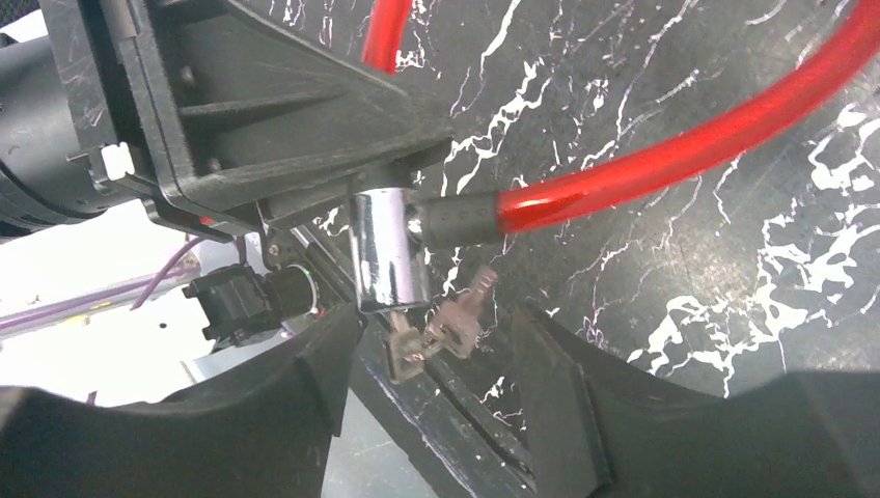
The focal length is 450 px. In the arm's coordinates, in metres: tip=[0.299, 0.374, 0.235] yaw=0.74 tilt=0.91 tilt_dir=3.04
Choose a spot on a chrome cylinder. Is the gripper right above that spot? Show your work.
Chrome cylinder: pixel (386, 251)
Spot straight below the gripper: (417, 306)
Offset right in the image ≈ -0.007 m
Offset up in the image ≈ 0.020 m
Image right, in the arm's axes = (cos(yaw), sin(yaw)) = (cos(0.74), sin(0.74)) = (0.738, 0.674)
Image up, in the arm's axes = (-sin(yaw), cos(yaw)) = (-0.674, 0.738)
Move = offset right × image right + offset up × image up = -0.007 × (0.738, 0.674) + 0.020 × (-0.674, 0.738) = (-0.019, 0.010) m
Goal = tip + move = (0.299, 0.374) + (-0.019, 0.010) = (0.280, 0.384) m
Distance to move = √((-0.019)² + 0.010²) = 0.021 m
Lined up (within 0.02 m)? 0.021 ≥ 0.02, so no
